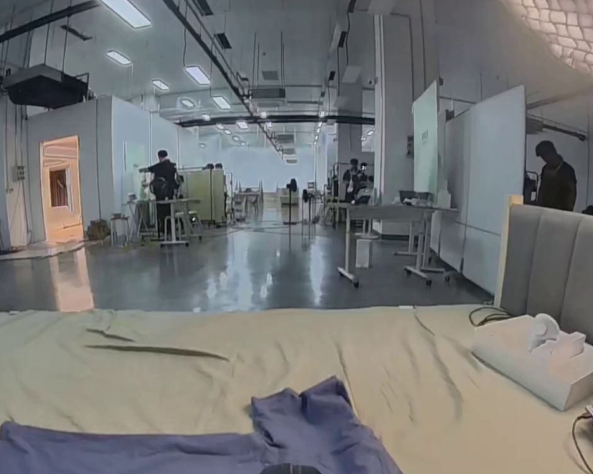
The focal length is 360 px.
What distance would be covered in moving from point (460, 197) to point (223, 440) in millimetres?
3767

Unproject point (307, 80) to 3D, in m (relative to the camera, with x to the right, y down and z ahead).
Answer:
(0.245, -3.373, 7.389)

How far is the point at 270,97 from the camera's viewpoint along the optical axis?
7.405 metres

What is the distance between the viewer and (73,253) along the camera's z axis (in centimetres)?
531.3

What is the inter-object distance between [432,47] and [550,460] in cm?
675.9

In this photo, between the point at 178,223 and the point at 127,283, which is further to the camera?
the point at 178,223

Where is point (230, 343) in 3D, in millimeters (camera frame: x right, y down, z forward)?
(-159, 251, 826)

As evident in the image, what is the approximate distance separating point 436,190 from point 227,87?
17.617ft

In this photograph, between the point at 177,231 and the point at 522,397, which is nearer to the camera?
the point at 522,397

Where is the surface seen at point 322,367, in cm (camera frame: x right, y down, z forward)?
(5.5, 26.6, 70.2)

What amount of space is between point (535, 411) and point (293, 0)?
7.294m

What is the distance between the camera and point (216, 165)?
694.5cm

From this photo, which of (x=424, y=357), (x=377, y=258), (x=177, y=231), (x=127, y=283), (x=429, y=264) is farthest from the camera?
(x=177, y=231)

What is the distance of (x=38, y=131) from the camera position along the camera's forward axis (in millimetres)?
6367

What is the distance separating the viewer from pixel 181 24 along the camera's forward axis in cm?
598.2

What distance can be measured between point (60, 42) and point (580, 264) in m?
8.050

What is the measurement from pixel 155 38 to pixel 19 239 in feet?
15.887

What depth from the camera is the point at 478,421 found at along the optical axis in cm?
50.0

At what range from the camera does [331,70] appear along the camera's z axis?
23.783ft

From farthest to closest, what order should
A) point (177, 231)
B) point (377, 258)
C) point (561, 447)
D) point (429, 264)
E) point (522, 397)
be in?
point (177, 231) → point (377, 258) → point (429, 264) → point (522, 397) → point (561, 447)

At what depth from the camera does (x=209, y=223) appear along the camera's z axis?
22.279ft

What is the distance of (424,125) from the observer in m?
4.197

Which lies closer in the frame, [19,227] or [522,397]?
[522,397]
